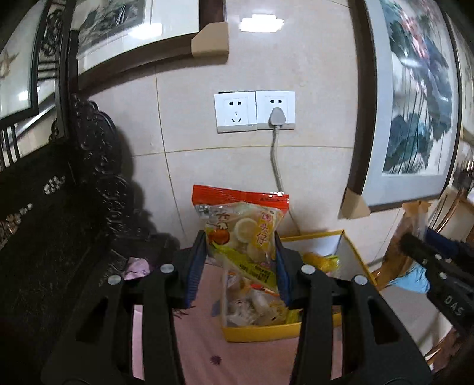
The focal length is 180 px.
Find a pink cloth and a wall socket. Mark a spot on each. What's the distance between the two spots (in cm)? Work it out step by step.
Pink cloth: at (196, 333), depth: about 30.6 cm
Wall socket: at (236, 110), depth: about 35.1 cm
Gap in the image plane: about 49.5 cm
Depth gap = 35.1 - 30.6 = 4.5 cm
Straight-line distance = sqrt(gap in the image plane^2 + depth gap^2) = sqrt(49.5^2 + 4.5^2) = 49.7 cm
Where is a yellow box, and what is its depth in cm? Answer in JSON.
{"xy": [333, 242], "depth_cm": 43.3}
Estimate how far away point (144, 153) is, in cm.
39.8
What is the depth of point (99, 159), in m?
0.313
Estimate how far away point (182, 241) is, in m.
0.531
